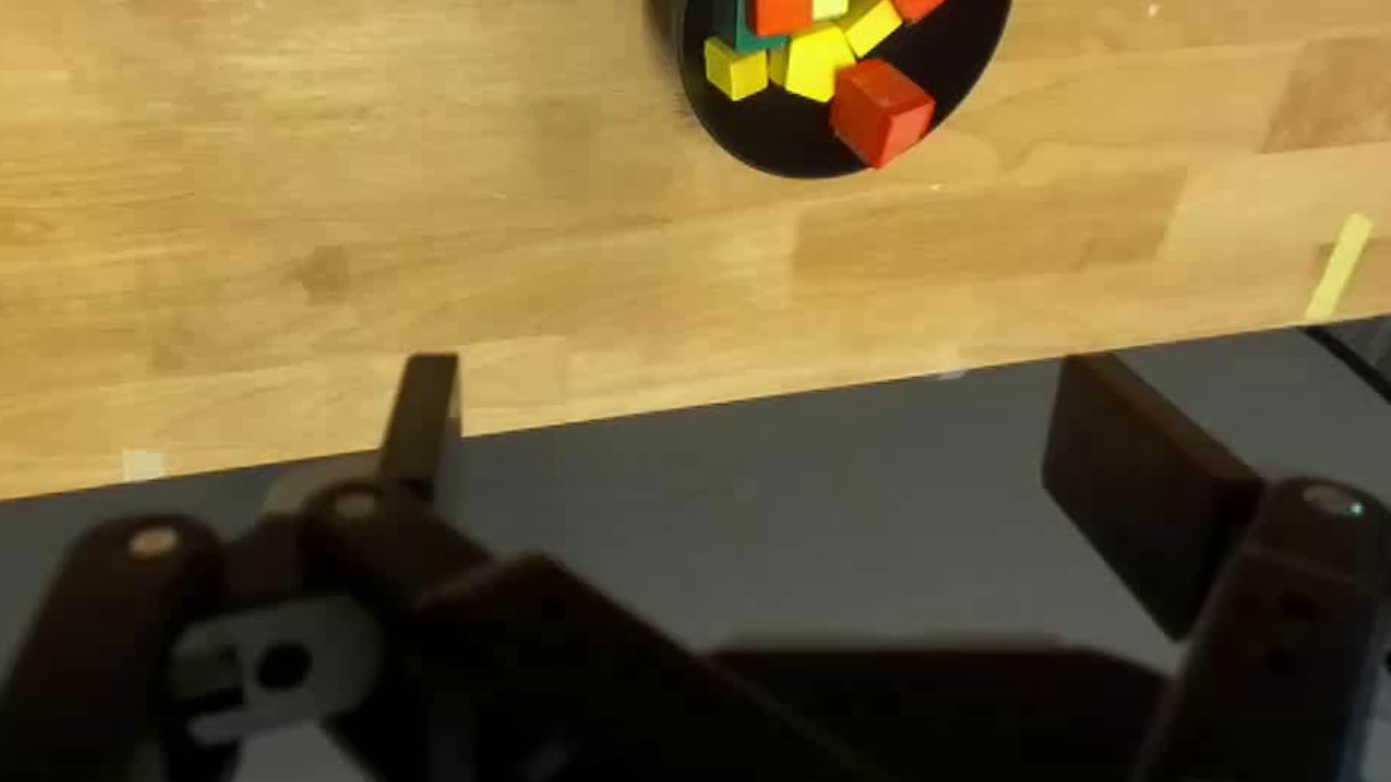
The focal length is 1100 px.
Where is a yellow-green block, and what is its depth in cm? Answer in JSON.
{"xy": [808, 63], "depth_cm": 56.0}
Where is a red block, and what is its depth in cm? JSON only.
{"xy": [881, 105], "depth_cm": 54.8}
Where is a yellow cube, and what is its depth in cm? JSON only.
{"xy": [735, 71], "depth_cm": 55.5}
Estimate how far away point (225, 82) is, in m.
0.53
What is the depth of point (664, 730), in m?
0.08
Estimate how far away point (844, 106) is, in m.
0.57
